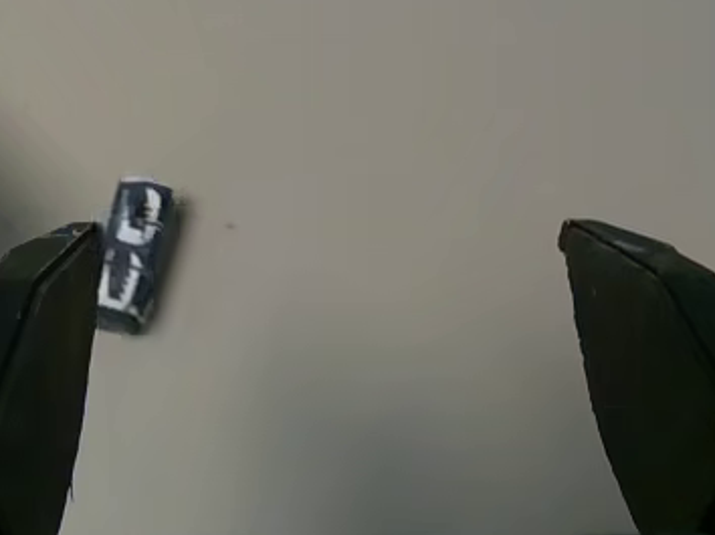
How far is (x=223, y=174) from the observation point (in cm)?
24.2

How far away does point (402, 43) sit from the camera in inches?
10.45

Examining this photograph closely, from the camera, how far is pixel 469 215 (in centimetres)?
24.5

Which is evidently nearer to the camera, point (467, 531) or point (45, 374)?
point (45, 374)

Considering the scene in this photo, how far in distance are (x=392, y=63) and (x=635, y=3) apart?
9.0 cm

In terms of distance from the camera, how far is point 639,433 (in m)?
0.103

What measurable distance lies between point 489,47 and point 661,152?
64mm

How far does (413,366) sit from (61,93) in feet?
0.459

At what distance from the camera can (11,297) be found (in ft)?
0.301

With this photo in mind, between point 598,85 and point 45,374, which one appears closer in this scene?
point 45,374

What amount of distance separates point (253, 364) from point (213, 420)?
1.9cm

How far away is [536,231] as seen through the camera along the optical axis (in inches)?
9.68

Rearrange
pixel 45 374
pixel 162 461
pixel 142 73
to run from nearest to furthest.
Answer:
pixel 45 374 → pixel 162 461 → pixel 142 73

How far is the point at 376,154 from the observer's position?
0.819 feet

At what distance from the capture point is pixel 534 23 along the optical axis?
274mm

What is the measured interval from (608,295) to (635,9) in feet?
0.663

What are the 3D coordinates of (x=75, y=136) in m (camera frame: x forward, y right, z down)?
(0.242, -0.089, -0.041)

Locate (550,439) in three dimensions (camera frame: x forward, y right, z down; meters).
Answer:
(0.224, 0.051, 0.046)

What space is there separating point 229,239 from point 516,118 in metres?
0.100

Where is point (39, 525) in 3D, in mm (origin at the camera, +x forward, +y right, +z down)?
(90, -37, 30)

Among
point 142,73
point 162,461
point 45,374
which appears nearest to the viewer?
point 45,374

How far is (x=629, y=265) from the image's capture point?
4.20 inches

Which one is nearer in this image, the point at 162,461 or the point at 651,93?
the point at 162,461
